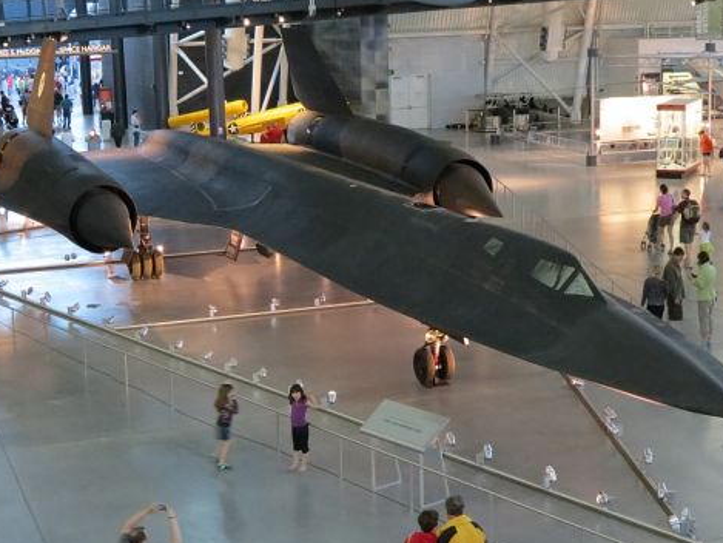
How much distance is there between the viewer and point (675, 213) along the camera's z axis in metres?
22.7

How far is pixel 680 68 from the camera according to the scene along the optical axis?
3647 cm

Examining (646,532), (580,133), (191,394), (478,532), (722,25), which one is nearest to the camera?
(478,532)

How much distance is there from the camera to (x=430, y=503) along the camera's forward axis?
1172 cm

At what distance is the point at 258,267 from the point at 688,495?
11.9m

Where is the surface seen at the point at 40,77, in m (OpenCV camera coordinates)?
(-5.01, -3.02, 20.07)

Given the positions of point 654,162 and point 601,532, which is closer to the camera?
point 601,532

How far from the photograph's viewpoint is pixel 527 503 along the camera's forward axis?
11.7 metres

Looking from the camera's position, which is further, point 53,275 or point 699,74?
point 699,74

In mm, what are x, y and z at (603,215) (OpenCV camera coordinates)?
(5046, -1172, 26851)

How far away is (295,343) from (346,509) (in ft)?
19.8

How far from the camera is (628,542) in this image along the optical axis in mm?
10789

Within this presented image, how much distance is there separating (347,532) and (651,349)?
316 cm

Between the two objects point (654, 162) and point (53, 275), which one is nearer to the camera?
point (53, 275)

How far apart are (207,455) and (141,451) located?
0.73 metres

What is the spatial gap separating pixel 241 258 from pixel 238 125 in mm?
13825

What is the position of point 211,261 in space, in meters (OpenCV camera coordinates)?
(-2.70, -0.18, 23.14)

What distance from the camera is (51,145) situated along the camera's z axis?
18.6m

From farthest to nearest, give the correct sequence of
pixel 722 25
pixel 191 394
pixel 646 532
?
pixel 722 25
pixel 191 394
pixel 646 532

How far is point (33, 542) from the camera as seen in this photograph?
429 inches

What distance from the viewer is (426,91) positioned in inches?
1955

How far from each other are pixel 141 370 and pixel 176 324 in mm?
2257

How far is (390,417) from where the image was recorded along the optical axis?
1179 cm
